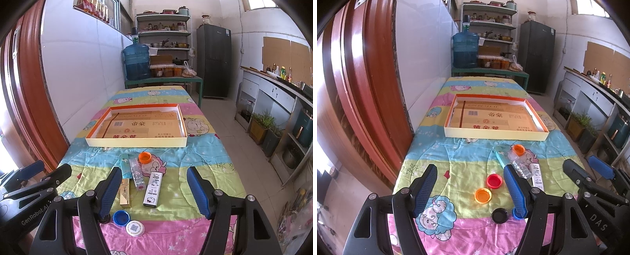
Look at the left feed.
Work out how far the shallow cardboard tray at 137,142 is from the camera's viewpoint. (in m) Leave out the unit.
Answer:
0.320
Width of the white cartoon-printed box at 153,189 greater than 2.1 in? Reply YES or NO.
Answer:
NO
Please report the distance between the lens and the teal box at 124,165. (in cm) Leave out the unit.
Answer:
27.0
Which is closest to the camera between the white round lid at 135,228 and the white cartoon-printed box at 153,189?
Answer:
white round lid
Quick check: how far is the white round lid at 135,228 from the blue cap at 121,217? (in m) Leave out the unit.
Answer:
0.037
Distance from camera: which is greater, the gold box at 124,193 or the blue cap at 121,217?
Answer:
gold box
